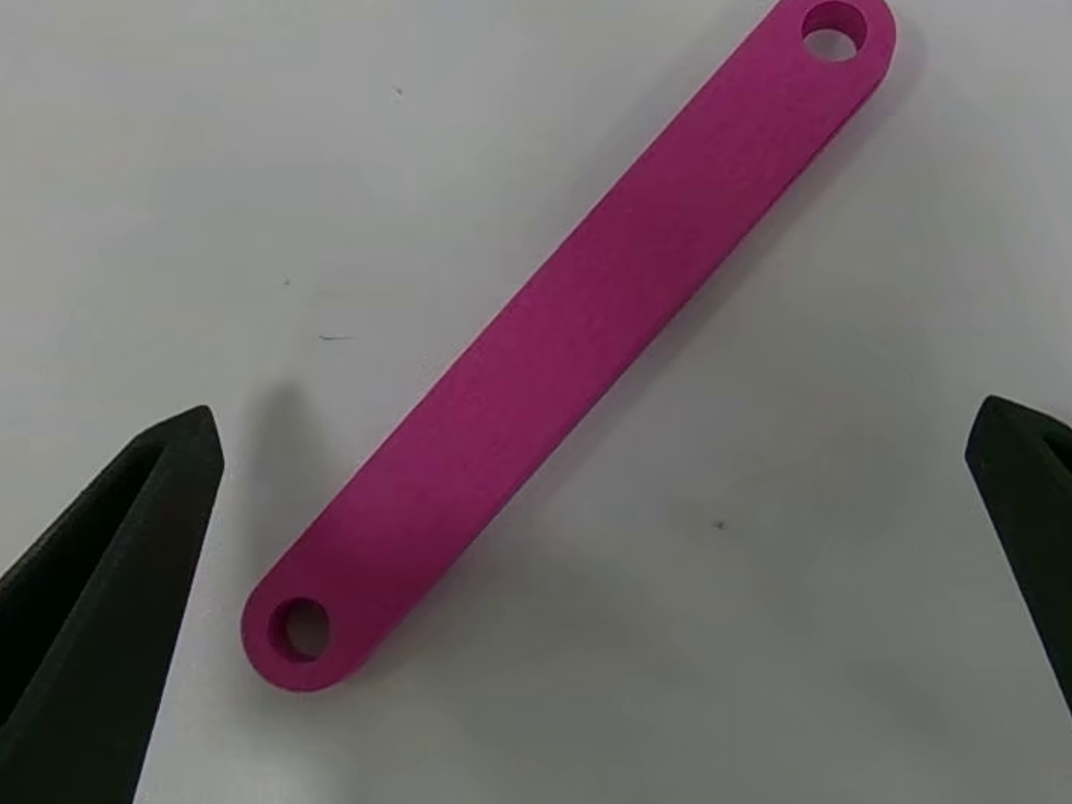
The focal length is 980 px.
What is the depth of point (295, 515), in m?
0.14
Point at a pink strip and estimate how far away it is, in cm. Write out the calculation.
Position in the image: (682, 207)
Edge pixels: (520, 290), (616, 377)
Apparent size = sqrt((616 - 520)^2 + (377 - 290)^2) = 130 px
Real size: about 1.8 cm
Depth = focal length * real size / apparent size = 980 * 1.8 / 130 = 13.6 cm
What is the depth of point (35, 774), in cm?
7.8
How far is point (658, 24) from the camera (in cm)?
14.7
